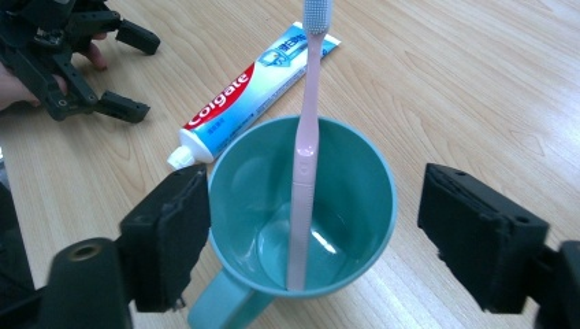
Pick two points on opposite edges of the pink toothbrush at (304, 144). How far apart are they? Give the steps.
True span ≈ 1.1 cm
Edge pixels: (295, 144), (317, 146)
Apparent span = √((317 − 295)² + (146 − 144)²) = 22 px
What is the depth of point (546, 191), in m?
0.23
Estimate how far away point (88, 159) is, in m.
0.28
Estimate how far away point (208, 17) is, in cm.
36.3
